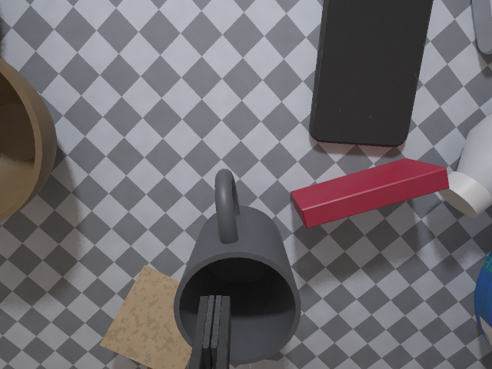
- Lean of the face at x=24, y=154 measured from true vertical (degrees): 90
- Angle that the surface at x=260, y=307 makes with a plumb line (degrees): 0
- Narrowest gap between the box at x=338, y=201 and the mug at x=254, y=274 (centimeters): 2
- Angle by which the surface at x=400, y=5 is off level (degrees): 0
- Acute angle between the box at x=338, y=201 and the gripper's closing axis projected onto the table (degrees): 17
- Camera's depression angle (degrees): 78
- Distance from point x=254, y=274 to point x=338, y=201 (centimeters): 10
